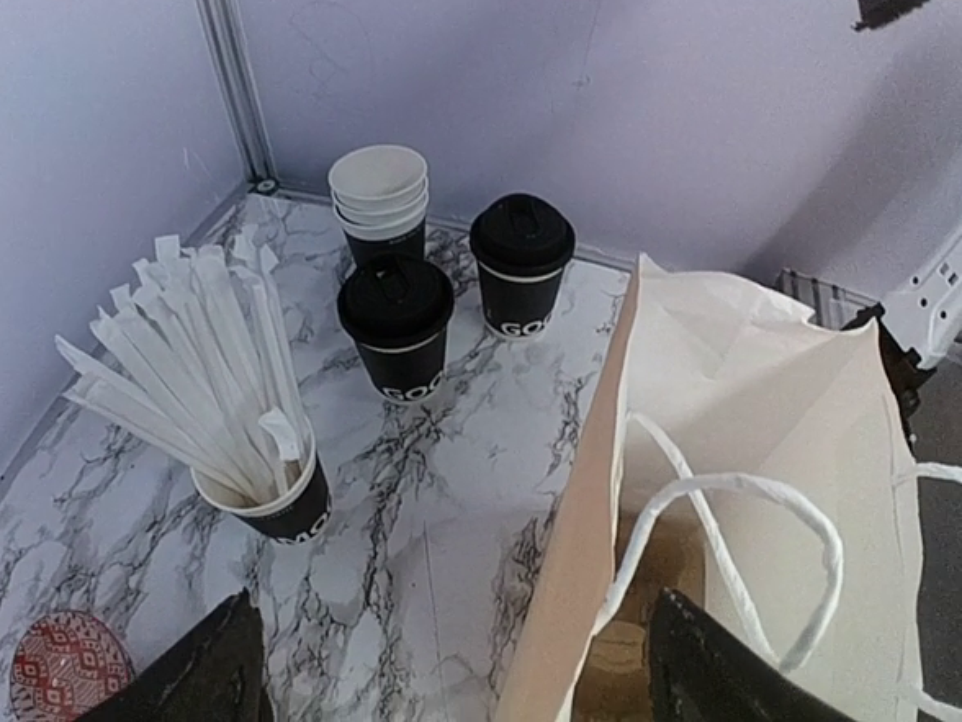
- The bag at (750, 398) within 10 cm of the fingers' ends? Answer yes or no.
- no
- Fingertips: closer than 20 cm to the takeout coffee cup at (396, 300)? Answer yes or no.
- no
- How far should you strafe to line up with the red patterned bowl at (69, 660)?
- left by 30.6 cm
- Based on the wrist camera, what up or down move of the end effector aligns it with the red patterned bowl at (69, 660)?
- down by 27.9 cm
